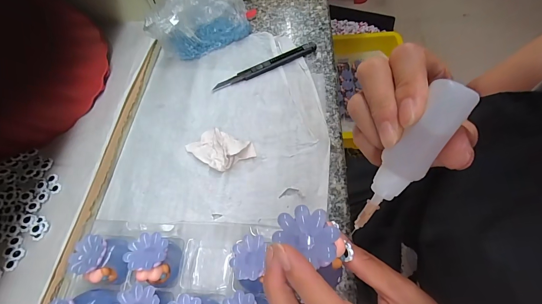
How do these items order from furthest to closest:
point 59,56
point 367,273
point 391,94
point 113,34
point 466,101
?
point 113,34
point 59,56
point 367,273
point 391,94
point 466,101

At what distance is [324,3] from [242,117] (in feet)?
0.956

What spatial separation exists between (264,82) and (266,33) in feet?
0.373

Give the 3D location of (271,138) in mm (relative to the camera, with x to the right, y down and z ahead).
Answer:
(0, -17, 360)

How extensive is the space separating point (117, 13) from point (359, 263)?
1.641 ft

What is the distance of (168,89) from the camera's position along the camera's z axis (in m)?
0.415

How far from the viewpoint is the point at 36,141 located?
357 millimetres

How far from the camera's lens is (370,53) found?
1.152 meters

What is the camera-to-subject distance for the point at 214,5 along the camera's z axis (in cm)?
42.2

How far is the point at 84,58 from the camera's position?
37.5 centimetres

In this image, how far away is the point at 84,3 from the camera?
0.443 m

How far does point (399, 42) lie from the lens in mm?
1199

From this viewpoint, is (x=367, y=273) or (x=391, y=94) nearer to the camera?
(x=391, y=94)

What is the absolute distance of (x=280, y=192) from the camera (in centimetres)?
32.3

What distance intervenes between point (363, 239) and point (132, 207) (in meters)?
0.294

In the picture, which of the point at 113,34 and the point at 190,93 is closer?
the point at 190,93

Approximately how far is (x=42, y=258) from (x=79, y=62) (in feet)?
0.762

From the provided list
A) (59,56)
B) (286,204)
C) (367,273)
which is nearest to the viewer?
(367,273)

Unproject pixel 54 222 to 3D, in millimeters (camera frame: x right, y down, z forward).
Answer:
(-228, 75, 310)

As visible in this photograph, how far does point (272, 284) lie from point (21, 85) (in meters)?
0.416

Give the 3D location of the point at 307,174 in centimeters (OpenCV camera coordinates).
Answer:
(4.3, 2.6, 33.7)

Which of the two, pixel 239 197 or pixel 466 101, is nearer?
pixel 466 101

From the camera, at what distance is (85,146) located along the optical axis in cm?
35.5
